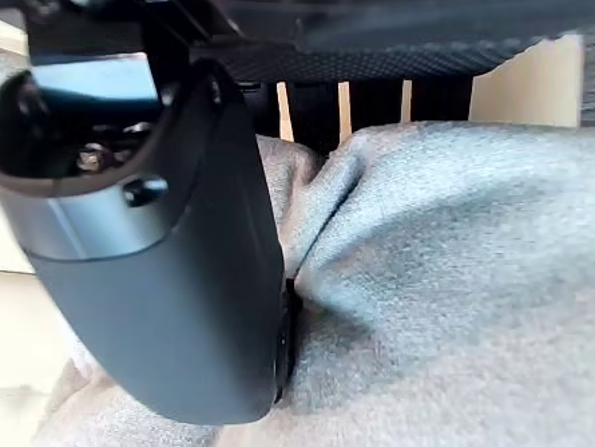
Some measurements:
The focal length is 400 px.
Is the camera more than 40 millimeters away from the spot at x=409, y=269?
Yes
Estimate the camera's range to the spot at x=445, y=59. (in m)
Around 0.077 meters
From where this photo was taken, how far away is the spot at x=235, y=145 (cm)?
Around 6.1 centimeters
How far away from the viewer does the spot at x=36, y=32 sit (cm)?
Around 5.0 centimeters
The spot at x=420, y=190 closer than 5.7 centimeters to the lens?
No
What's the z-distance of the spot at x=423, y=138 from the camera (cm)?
Around 7.9 centimeters
